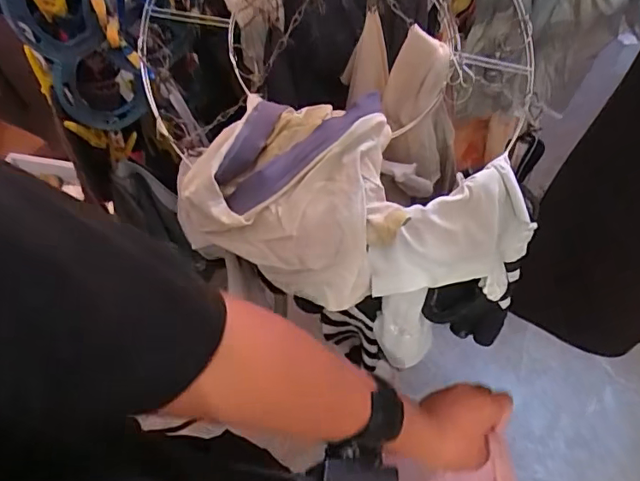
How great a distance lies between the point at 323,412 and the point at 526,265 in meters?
0.257

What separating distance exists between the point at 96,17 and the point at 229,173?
0.175 metres

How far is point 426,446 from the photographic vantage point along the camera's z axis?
46.5cm

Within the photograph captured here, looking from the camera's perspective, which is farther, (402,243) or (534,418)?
(534,418)

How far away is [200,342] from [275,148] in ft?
0.563

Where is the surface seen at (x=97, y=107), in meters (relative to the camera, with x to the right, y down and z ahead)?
(-0.201, -0.121, 0.478)

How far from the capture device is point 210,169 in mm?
391

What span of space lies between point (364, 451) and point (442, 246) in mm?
174

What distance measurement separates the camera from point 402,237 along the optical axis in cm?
40.3

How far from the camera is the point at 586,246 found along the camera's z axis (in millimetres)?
490

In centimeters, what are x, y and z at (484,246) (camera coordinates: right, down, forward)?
(13.9, 0.5, 43.1)

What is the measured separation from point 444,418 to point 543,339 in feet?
2.677

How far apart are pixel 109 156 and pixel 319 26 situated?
255mm

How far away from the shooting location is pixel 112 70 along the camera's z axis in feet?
1.605

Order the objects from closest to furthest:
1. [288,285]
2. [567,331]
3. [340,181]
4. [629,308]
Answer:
1. [340,181]
2. [288,285]
3. [629,308]
4. [567,331]

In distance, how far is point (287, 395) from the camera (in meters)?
0.366

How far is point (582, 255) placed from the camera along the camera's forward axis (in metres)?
0.496

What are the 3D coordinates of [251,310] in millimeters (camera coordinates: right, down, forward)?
(-44, 45, 341)

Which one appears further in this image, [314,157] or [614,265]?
[614,265]

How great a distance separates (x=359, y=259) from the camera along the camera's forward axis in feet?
1.381

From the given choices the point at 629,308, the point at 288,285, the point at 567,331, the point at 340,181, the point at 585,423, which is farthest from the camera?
the point at 585,423

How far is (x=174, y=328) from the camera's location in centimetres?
29.7
